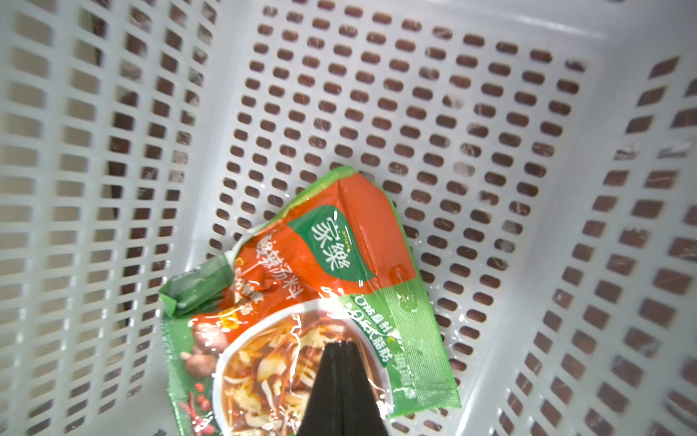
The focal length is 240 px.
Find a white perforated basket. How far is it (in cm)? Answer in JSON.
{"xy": [514, 112], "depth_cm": 12.0}
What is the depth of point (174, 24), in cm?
11.4
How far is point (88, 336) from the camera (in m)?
0.12
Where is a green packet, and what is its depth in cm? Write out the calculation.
Pixel: (316, 280)
Edges: (167, 358), (421, 280)
Apparent size = sqrt((421 - 167)**2 + (358 - 280)**2) = 266 px
Real size ~ 13.9 cm
Depth = focal length * real size / apparent size = 240 * 13.9 / 266 = 12.5 cm
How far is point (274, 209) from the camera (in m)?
0.15
